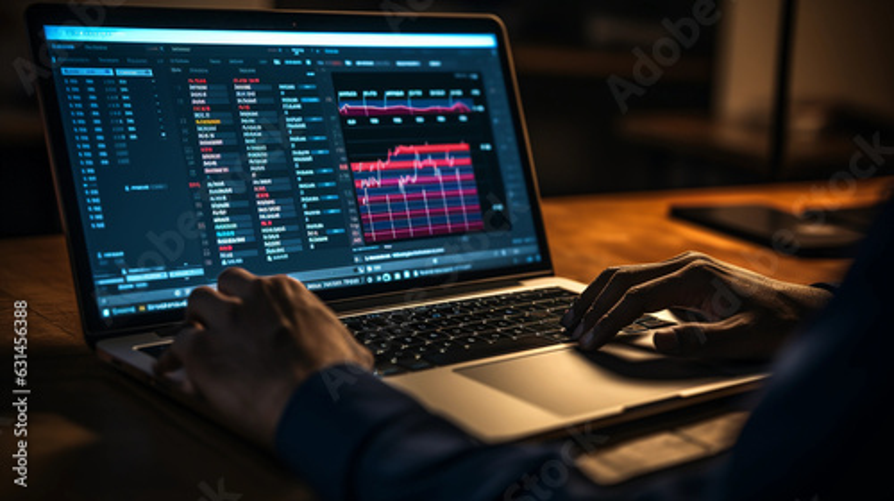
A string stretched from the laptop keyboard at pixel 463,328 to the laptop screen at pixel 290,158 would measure 0.148 meters.
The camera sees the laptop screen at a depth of 0.765 meters.
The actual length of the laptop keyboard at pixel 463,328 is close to 0.281 meters.
